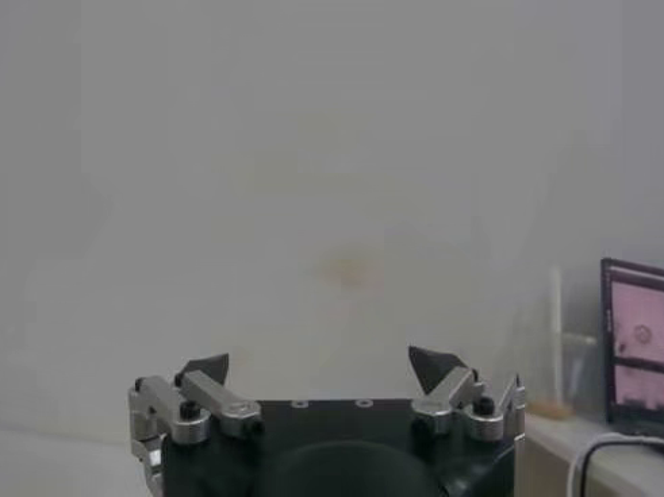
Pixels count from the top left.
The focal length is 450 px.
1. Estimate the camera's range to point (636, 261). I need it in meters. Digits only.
0.805
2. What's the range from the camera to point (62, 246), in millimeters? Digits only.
630
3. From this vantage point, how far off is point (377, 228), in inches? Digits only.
28.3
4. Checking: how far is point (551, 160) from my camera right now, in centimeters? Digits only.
78.2
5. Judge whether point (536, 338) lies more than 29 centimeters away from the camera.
yes
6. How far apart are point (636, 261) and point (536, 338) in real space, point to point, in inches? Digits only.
10.1
